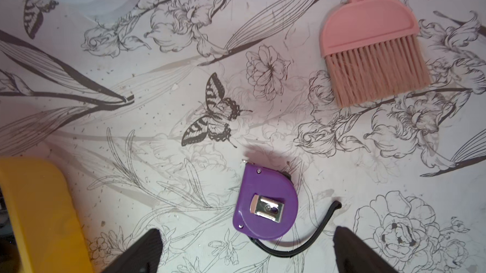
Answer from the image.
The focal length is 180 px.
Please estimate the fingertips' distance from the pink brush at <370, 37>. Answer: about 253 millimetres
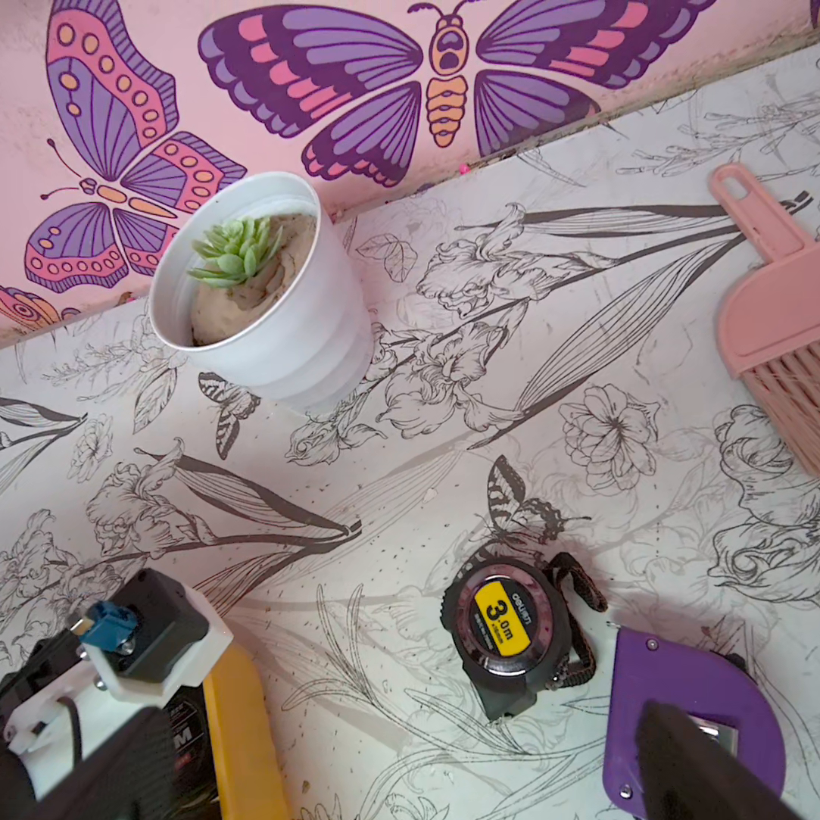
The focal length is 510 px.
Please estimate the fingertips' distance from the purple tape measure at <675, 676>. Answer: about 177 millimetres
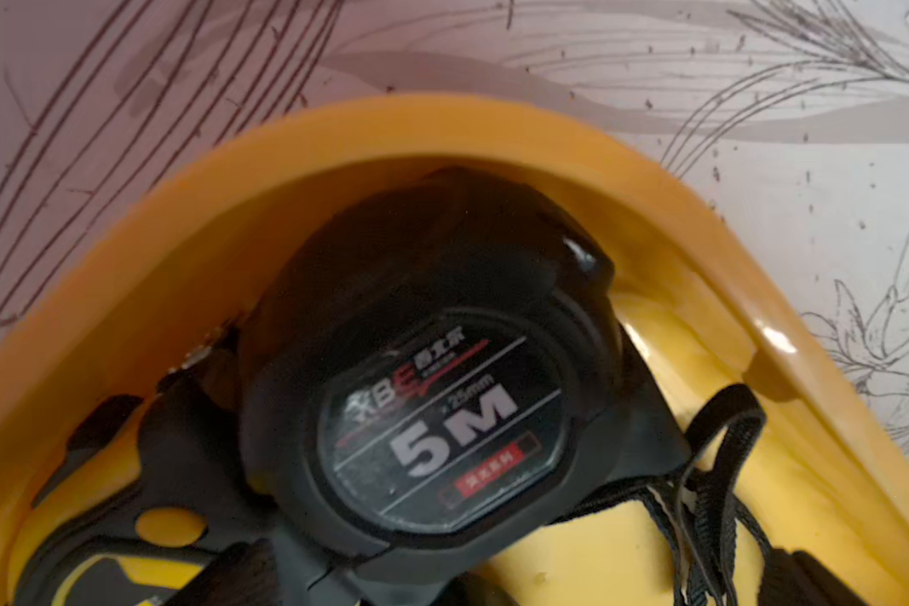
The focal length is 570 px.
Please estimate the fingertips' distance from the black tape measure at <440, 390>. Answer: about 34 millimetres
